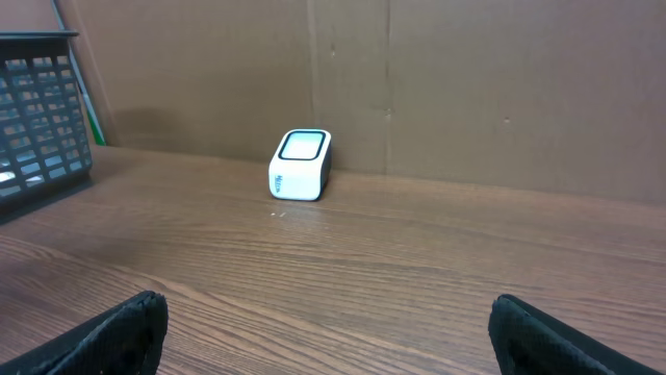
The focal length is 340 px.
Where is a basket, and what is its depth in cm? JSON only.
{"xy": [45, 149], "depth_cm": 57.5}
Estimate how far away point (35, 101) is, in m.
0.55
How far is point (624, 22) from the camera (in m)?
0.44
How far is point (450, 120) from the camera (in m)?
0.57
